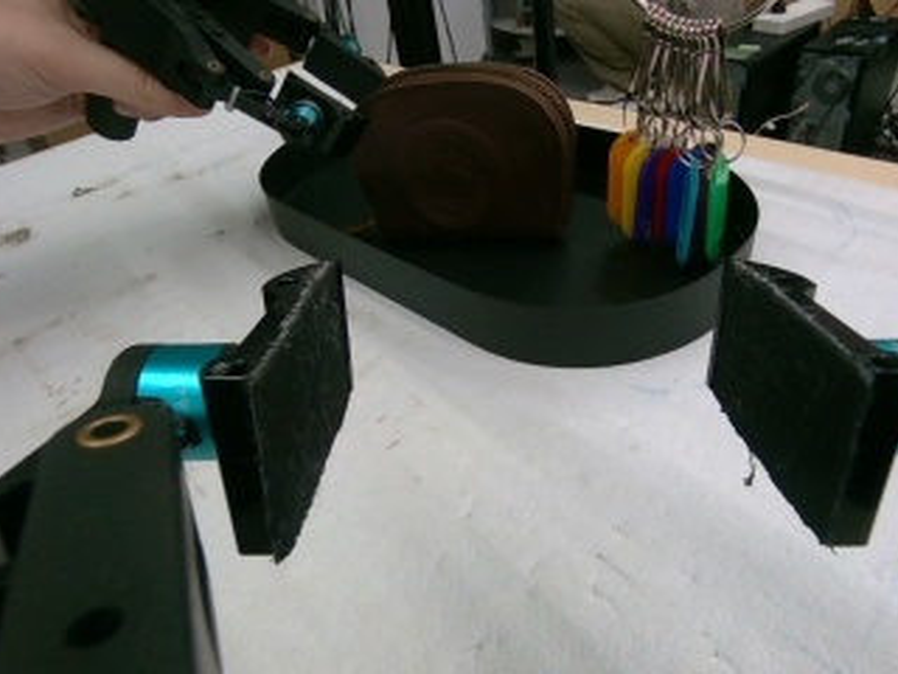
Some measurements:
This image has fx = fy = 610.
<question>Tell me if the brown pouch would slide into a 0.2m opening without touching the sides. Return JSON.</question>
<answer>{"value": true}</answer>
